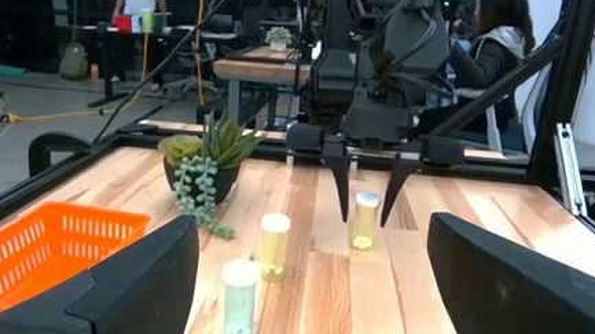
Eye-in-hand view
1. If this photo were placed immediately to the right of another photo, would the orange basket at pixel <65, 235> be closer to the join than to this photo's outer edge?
yes
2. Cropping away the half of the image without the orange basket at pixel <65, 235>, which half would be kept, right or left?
left
